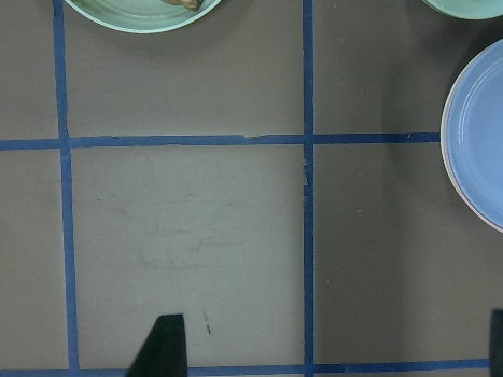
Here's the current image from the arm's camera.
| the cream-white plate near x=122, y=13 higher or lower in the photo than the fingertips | higher |
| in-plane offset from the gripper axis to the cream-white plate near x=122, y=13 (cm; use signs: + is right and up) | (-18.1, 14.6) |
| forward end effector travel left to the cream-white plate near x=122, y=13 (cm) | 33.5 |
